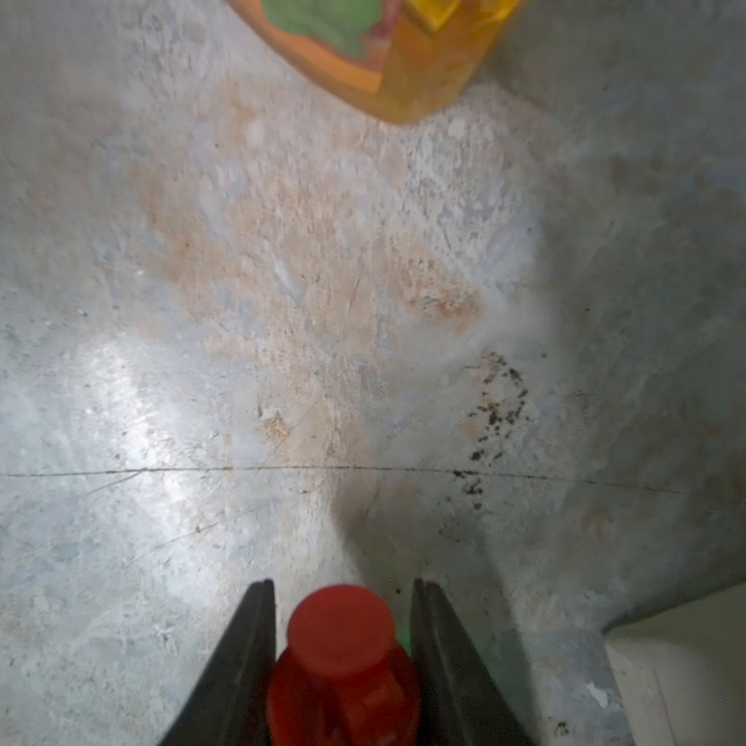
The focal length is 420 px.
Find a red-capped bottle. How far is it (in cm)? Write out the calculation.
Position in the image: (343, 692)
Edge pixels: (275, 665), (412, 665)
Size in pixels = 412 − 275 = 137 px
Actual size ≈ 2.4 cm
Distance = focal length × actual size / size in pixels = 420 × 2.4 / 137 = 7.4 cm
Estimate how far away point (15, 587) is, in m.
0.128
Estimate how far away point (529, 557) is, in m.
0.136
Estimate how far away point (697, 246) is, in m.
0.123
